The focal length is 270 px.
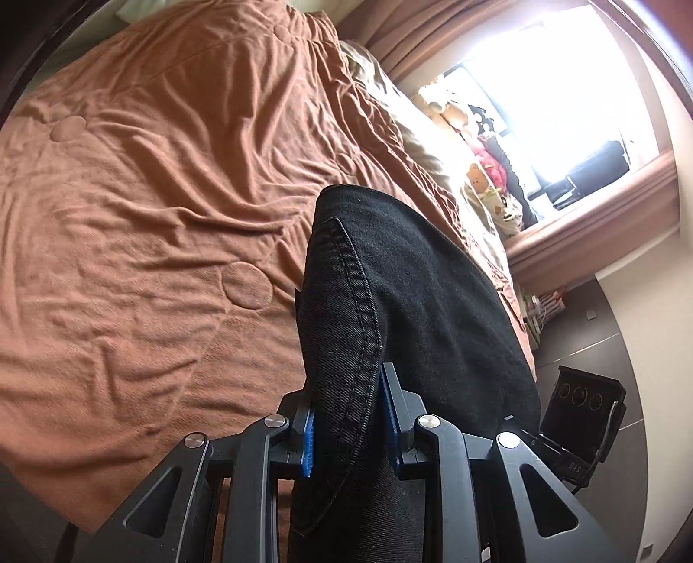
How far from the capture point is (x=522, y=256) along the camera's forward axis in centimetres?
159.0

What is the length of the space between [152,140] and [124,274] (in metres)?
0.185

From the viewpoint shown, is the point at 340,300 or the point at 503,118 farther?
the point at 503,118

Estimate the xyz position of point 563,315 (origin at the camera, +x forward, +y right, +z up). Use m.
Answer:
(1.655, 1.779, -0.122)

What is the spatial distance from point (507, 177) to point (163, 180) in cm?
201.9

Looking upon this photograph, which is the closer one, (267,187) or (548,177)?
(267,187)

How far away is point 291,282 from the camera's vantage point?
29.4 centimetres

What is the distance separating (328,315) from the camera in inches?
4.22

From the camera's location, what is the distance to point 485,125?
155.1 centimetres

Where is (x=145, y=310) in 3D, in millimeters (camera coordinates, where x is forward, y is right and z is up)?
(173, -165, -8)

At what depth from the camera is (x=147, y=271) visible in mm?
186

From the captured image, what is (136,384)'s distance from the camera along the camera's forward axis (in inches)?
5.67

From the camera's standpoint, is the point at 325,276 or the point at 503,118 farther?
the point at 503,118

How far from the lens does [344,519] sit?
2.92 inches

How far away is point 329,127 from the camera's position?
1.548 feet

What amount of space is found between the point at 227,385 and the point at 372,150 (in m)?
0.611

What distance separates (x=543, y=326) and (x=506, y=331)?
2.153 m
